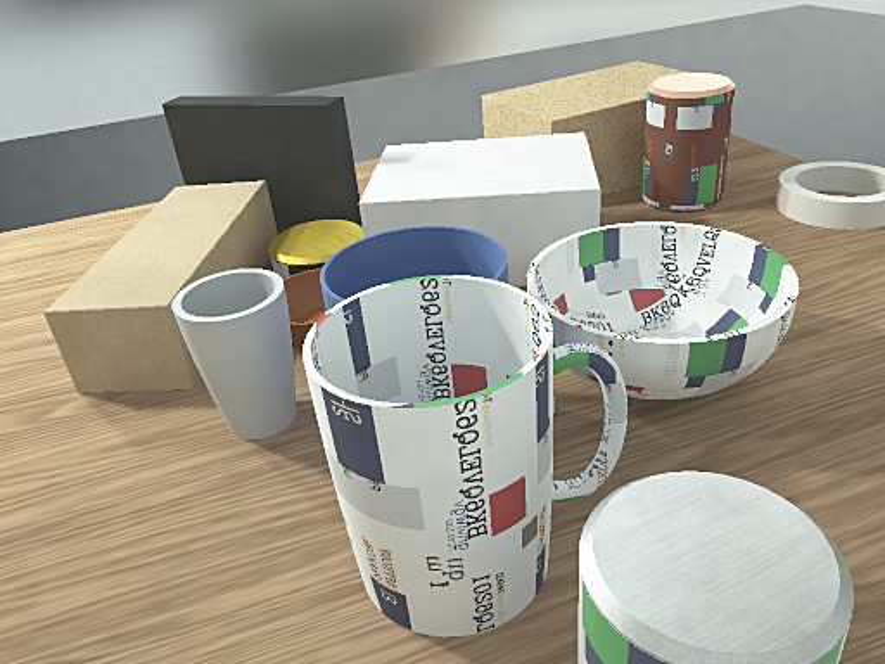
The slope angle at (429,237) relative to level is 89 degrees.
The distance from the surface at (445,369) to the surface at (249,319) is 11.8 cm.
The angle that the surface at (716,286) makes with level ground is 60 degrees.
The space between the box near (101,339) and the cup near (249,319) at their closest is 3.7 cm.
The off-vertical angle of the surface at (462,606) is 3 degrees.
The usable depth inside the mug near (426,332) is 12.1 cm.
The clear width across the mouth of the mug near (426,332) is 9.3 cm.
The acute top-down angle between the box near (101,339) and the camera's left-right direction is 86 degrees.
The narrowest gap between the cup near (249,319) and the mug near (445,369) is 9.1 cm.
